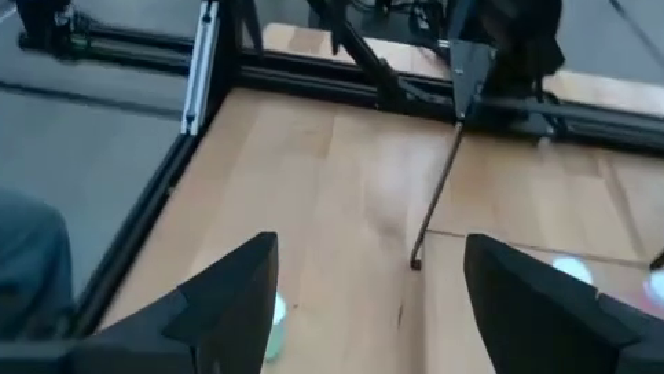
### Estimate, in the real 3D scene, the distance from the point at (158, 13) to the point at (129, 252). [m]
1.701 m

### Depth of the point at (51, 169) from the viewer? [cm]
148.5 cm

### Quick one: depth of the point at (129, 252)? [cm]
39.6 cm

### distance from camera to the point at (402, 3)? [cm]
229.9 cm

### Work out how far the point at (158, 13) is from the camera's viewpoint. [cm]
181.8 cm

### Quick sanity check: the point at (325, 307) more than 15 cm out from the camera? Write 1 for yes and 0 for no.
1

